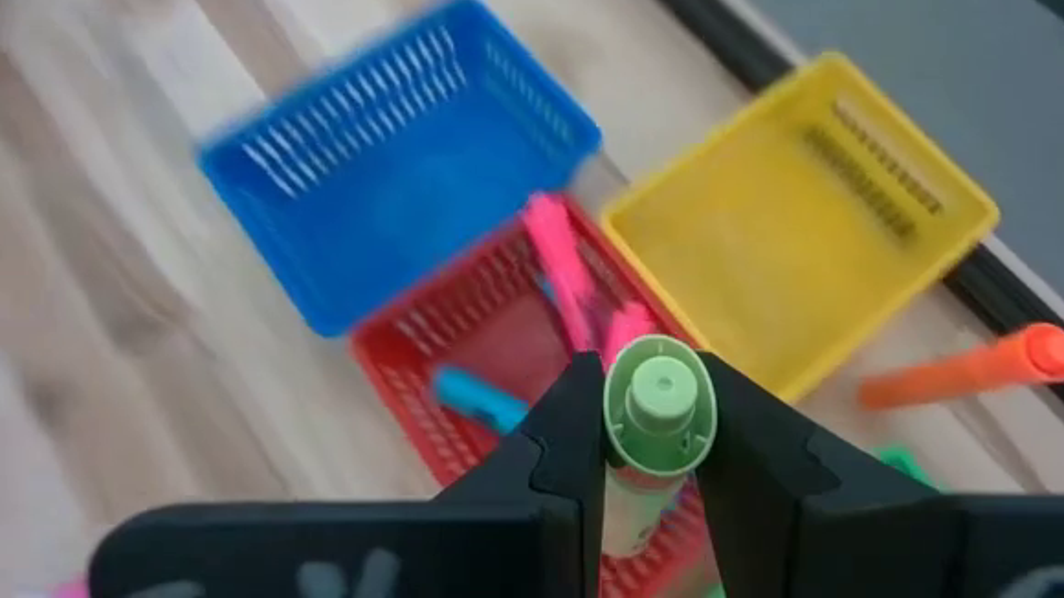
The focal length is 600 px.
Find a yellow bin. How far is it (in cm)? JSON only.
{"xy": [809, 219], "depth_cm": 32.3}
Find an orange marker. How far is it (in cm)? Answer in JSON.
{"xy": [1033, 358], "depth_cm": 18.7}
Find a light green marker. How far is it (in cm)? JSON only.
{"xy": [657, 387], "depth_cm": 8.3}
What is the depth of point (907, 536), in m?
0.043
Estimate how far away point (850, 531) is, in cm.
5.0
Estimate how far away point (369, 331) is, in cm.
24.4
